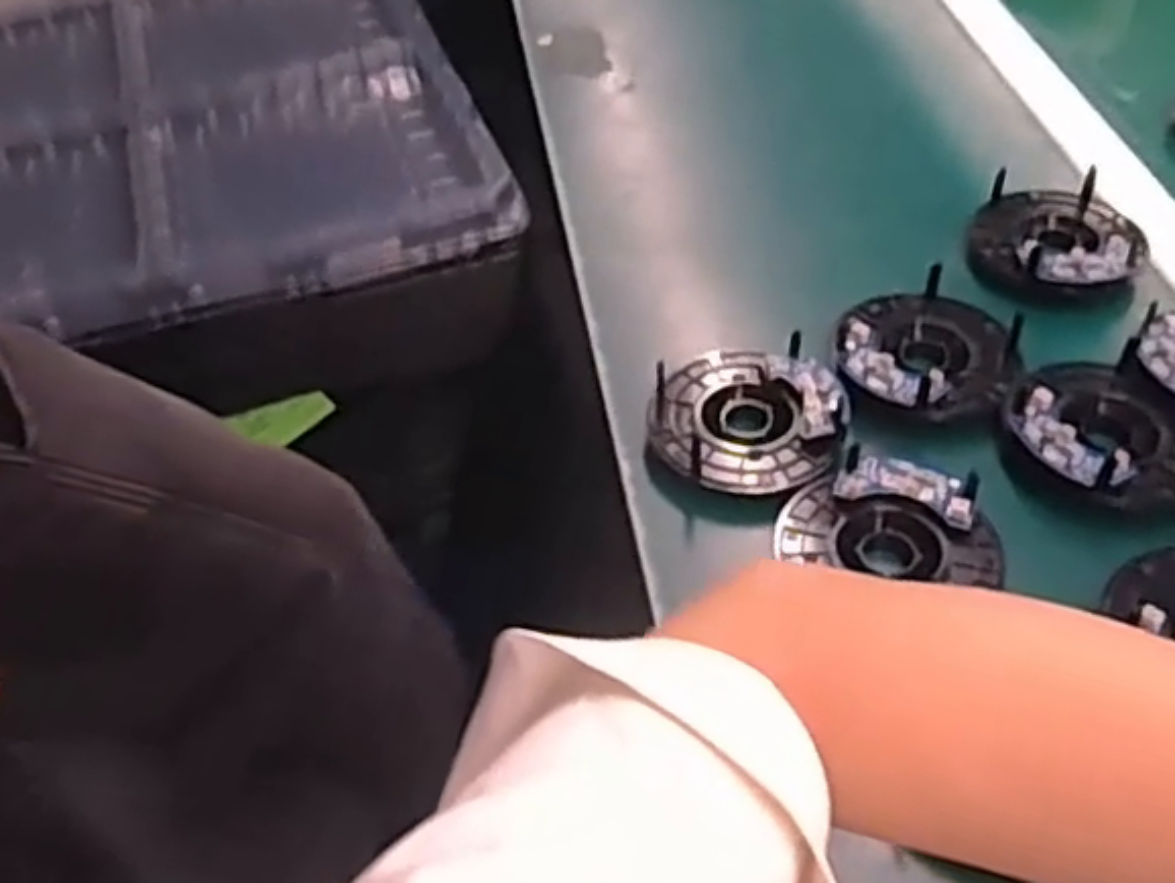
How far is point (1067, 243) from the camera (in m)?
0.690
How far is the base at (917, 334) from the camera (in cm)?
64.4
